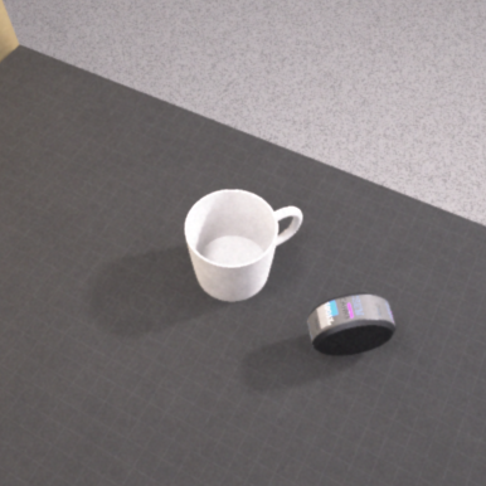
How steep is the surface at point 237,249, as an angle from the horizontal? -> approx. 0 deg
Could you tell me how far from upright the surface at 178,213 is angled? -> approx. 90 deg
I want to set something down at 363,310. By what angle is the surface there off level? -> approx. 6 deg
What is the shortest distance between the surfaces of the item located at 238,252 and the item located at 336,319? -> approx. 68 millimetres
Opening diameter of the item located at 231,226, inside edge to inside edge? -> approx. 94 millimetres
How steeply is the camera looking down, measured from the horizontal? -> approx. 58 deg
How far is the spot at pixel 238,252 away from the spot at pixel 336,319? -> approx. 168 millimetres
